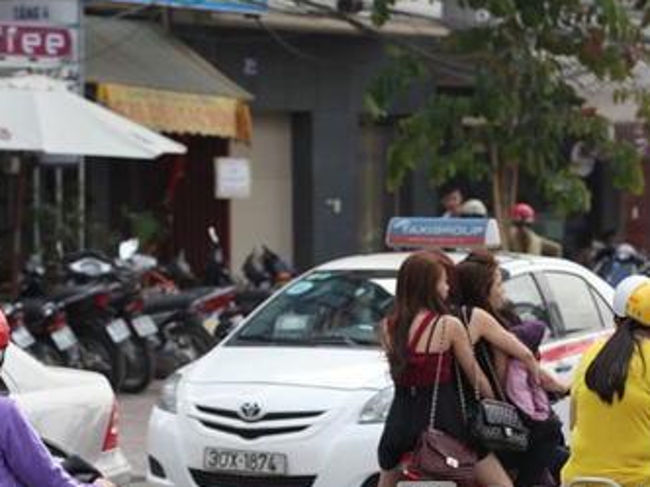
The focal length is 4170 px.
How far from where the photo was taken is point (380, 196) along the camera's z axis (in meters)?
56.8

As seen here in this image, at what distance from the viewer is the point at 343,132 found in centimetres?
5355

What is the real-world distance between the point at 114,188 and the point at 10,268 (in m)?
6.11

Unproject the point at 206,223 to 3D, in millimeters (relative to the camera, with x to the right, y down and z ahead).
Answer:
(-1453, -240, 51236)

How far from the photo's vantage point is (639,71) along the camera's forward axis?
56.8 metres

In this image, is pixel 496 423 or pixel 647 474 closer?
pixel 647 474

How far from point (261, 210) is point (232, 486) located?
30129 mm

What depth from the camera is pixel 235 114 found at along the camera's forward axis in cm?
4686

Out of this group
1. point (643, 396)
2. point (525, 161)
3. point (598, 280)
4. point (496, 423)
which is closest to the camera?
point (643, 396)

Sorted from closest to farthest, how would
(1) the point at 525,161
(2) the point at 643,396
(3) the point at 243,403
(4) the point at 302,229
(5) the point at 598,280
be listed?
(2) the point at 643,396 < (3) the point at 243,403 < (5) the point at 598,280 < (1) the point at 525,161 < (4) the point at 302,229

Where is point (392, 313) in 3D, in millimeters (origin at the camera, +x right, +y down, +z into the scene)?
(310, 324, 19168)

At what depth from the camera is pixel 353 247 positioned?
179 feet

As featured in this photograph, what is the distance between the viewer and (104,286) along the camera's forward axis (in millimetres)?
35892

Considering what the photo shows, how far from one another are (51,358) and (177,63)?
12466 millimetres

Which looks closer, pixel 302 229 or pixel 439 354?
pixel 439 354

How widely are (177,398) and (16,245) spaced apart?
18.0 m

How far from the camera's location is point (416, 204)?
187ft

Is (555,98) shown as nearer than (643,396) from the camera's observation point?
No

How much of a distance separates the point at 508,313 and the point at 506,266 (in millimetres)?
4523

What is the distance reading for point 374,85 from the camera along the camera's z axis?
38.0m

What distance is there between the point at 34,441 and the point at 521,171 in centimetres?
3199

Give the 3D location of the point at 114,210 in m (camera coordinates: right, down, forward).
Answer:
(-2.47, -0.39, 48.98)

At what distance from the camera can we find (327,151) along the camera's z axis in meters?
53.2
